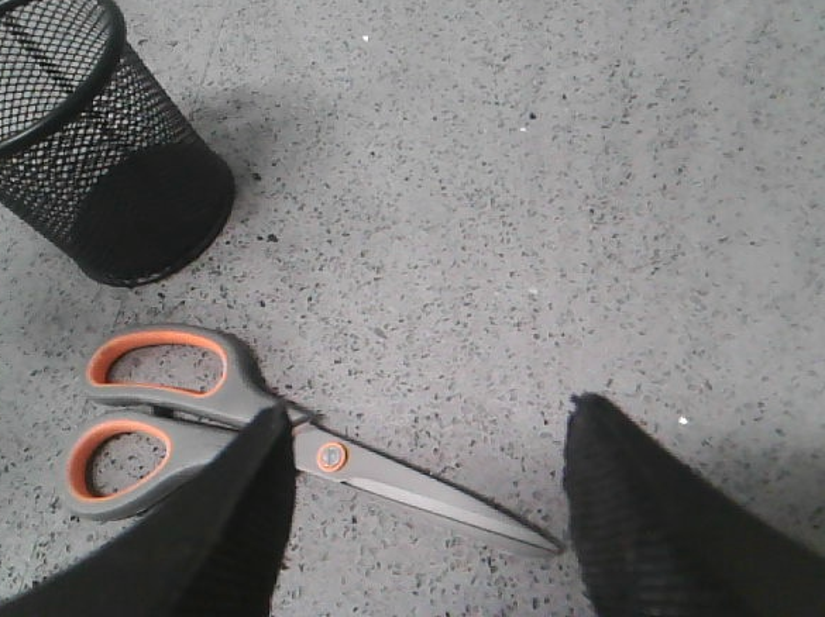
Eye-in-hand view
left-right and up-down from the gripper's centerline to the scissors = Left by 0.04 m, down by 0.08 m
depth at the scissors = 0.24 m
